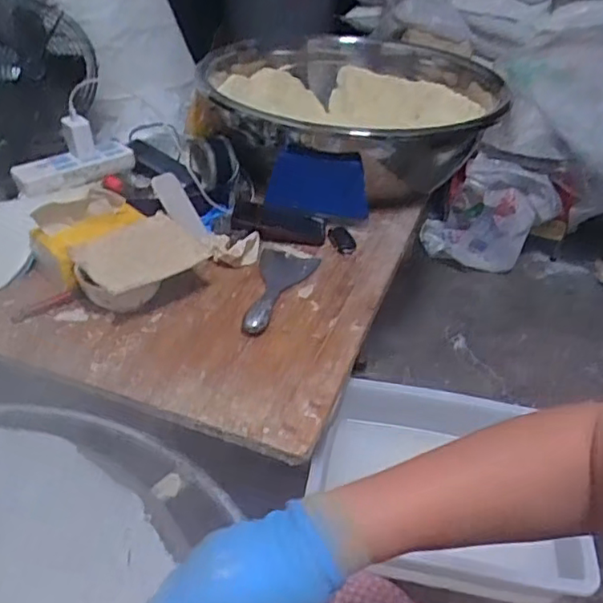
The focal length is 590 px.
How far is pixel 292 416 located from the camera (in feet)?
2.286

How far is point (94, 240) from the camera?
0.858m

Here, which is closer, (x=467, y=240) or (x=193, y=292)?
(x=193, y=292)

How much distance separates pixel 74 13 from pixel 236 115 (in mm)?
369

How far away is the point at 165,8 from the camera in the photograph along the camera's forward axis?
1336mm

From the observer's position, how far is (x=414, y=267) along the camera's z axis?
1916 mm

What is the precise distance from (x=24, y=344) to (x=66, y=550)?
0.323m

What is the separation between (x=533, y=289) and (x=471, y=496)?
153.4 cm

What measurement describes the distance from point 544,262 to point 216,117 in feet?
3.762

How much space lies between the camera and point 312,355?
78.4cm

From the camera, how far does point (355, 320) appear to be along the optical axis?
2.774 feet

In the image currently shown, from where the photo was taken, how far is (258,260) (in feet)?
3.076

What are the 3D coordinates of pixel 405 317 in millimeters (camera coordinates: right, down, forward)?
(294, 47, 1679)

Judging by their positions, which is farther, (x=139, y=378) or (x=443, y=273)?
(x=443, y=273)

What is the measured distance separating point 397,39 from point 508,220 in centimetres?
62.2

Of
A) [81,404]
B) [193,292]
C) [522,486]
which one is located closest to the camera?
[522,486]

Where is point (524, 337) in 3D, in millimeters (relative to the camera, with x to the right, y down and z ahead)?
(618, 99, 1649)

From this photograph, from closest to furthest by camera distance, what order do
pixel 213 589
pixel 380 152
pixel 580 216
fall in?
1. pixel 213 589
2. pixel 380 152
3. pixel 580 216

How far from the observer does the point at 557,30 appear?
1590mm

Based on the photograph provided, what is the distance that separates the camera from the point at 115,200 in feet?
2.949

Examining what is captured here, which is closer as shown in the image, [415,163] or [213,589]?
[213,589]

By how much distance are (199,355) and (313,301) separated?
7.67 inches

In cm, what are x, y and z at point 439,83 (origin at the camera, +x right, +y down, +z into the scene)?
(29.0, -46.0, 125.3)
